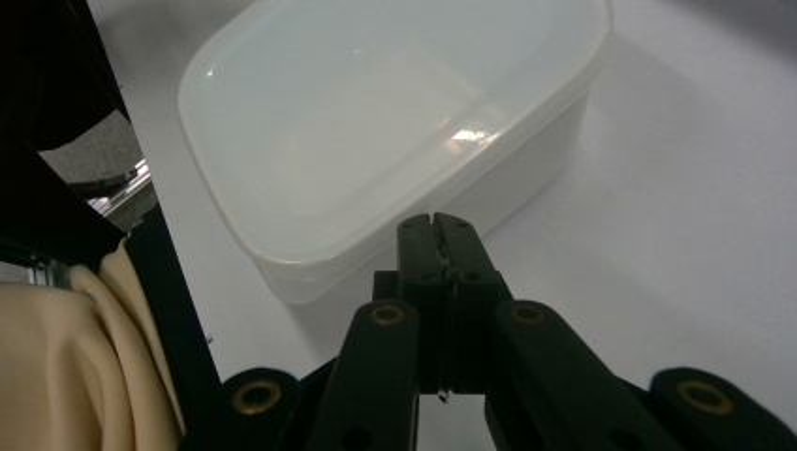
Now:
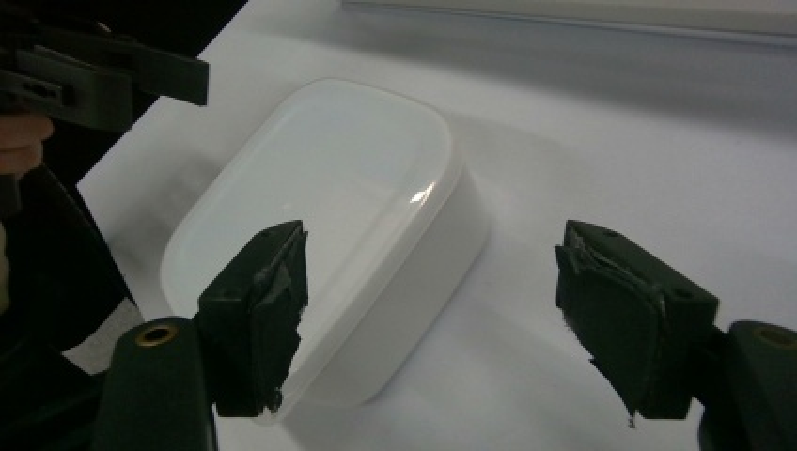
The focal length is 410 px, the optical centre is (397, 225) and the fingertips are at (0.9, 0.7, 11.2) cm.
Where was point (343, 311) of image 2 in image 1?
[395, 214]
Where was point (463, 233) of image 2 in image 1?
[547, 156]
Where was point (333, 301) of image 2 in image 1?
[382, 201]
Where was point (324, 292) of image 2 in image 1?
[369, 187]
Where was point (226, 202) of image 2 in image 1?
[273, 30]
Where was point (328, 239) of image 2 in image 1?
[387, 123]
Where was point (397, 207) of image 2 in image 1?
[484, 113]
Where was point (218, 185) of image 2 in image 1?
[267, 3]
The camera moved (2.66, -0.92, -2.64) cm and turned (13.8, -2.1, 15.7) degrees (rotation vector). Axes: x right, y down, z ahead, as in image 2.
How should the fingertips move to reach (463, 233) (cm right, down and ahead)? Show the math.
In image 1: (547, 156)
Lens distortion: small
Corrected for the turn = (547, 156) rotated by (-13.8, 2.1, -15.7) degrees = (550, 214)
Parallax in x = 550 - 463 = 87 px
Pixels from centre = 550 - 397 = 153 px
Depth = (focal length * move right - pixels from centre * move ahead) / parallax = (410 * 2.66 - 153 * (-2.64)) / 87 = (1090.6 - (-403.92)) / 87 = 1494.52 / 87 = 17.2 cm
Right of the camera = (x - centre x) * depth / focal length = (463 - 397) * 17.2 / 410 = 2.8 cm
Down from the camera = (y - centre y) * depth / focal length = (233 - 225) * 17.2 / 410 = 0.3 cm
From the fingertips = (right, down, depth) - fingertips = (2.8, 0.3, 17.2) - (0.9, 0.7, 11.2) = (1.9, -0.4, 6.0) cm
Between the fingers? no
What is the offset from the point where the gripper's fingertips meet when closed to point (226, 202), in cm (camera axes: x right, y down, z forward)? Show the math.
In image 1: (273, 30)
Lens distortion: small
Corrected for the turn = (273, 30) rotated by (-13.8, 2.1, -15.7) degrees = (266, 175)
Parallax in x = 266 - 226 = 40 px
Pixels from centre = 266 - 397 = -131 px
Depth = (focal length * move right - pixels from centre * move ahead) / parallax = (410 * 2.66 - (-131) * (-2.64)) / 40 = (1090.6 - 345.84) / 40 = 744.76 / 40 = 18.6 cm
Right of the camera = (x - centre x) * depth / focal length = (226 - 397) * 18.6 / 410 = -7.8 cm
Down from the camera = (y - centre y) * depth / focal length = (202 - 225) * 18.6 / 410 = -1.0 cm
From the fingertips = (right, down, depth) - fingertips = (-7.8, -1.0, 18.6) - (0.9, 0.7, 11.2) = (-8.7, -1.7, 7.4) cm
Between the fingers? no
